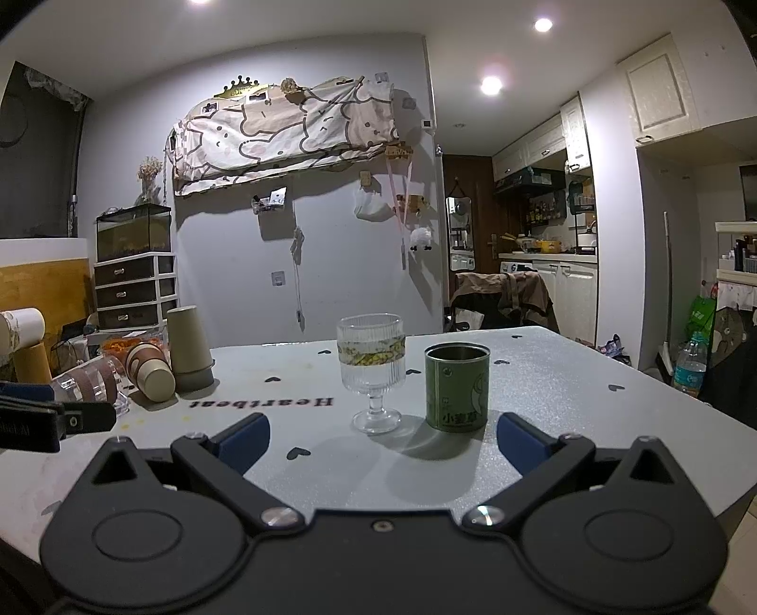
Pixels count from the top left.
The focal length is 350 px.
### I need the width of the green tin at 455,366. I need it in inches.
2.6

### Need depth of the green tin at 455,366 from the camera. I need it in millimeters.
342

